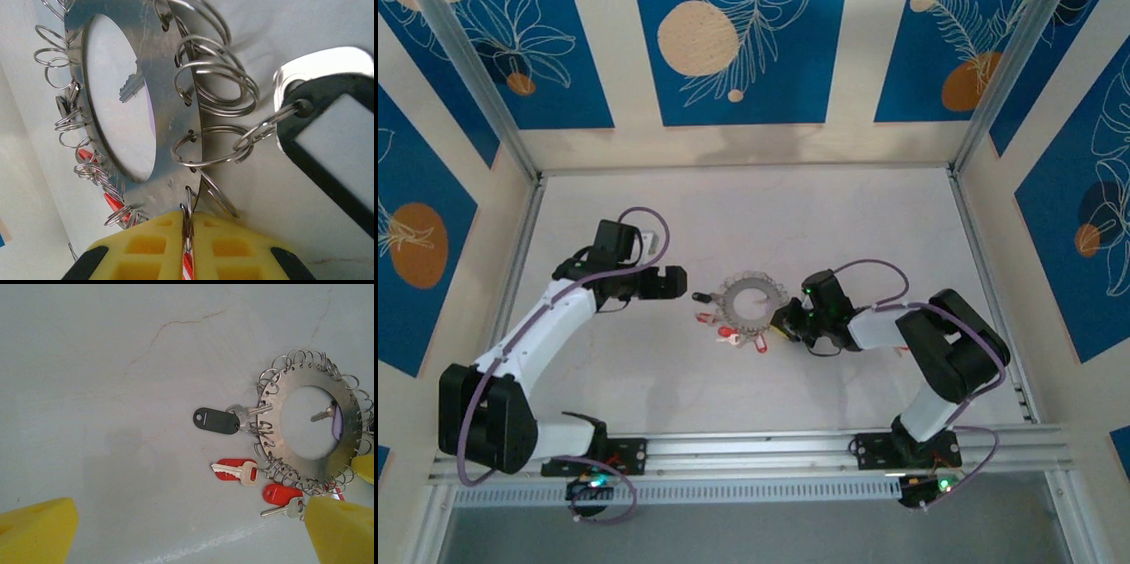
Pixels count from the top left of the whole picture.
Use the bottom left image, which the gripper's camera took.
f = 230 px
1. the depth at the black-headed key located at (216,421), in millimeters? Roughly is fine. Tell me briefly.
Depth: 230mm.
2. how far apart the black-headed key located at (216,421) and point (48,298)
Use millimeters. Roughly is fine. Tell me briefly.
The distance is about 189mm.
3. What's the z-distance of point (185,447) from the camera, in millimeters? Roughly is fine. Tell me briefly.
224mm or so.
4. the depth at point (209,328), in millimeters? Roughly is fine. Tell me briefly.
Point (209,328) sits about 238mm away.
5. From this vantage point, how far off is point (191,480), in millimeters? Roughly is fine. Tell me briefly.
Maybe 223mm.
